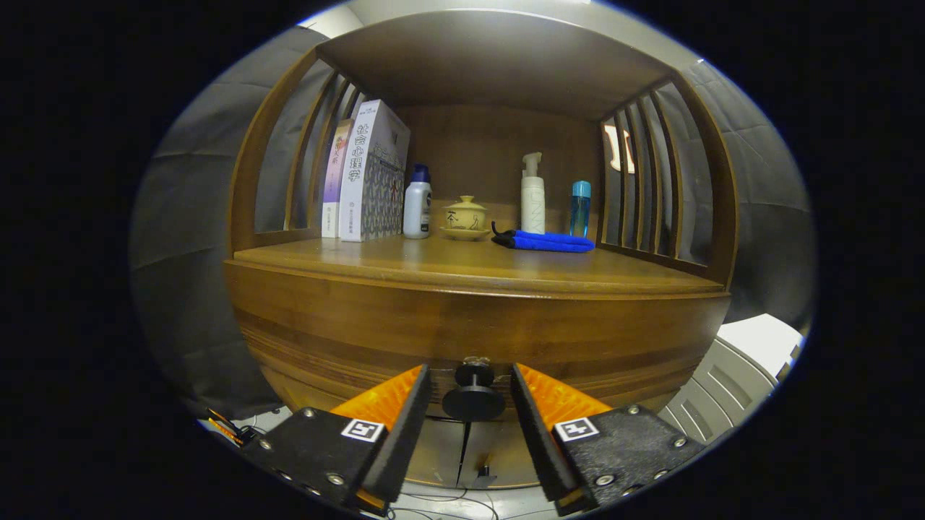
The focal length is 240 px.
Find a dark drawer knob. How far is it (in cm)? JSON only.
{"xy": [473, 397], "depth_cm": 11.6}
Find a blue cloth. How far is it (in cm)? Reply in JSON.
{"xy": [545, 240], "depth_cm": 32.2}
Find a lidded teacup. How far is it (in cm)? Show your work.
Position in the image: (465, 217)
Edges: (445, 216), (486, 219)
Size in pixels = √((486 − 445)² + (219 − 216)²) = 41 px
Actual size ≈ 6.7 cm
Depth = focal length × actual size / size in pixels = 240 × 6.7 / 41 = 39.2 cm
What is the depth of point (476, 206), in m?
0.365
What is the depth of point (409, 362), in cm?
16.1
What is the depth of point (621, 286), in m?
0.150
